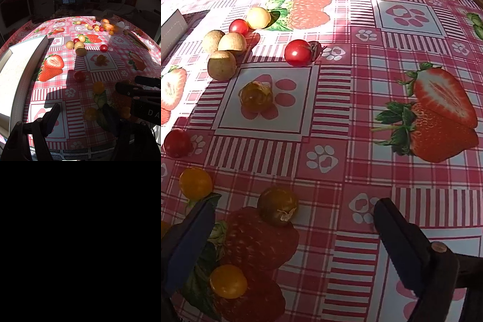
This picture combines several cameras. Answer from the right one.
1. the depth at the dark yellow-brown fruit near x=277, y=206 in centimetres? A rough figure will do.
about 11 centimetres
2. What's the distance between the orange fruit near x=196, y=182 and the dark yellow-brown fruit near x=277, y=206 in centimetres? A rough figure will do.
about 6 centimetres
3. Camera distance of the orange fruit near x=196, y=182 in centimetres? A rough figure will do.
about 13 centimetres
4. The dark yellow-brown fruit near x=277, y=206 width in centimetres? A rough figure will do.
about 2 centimetres
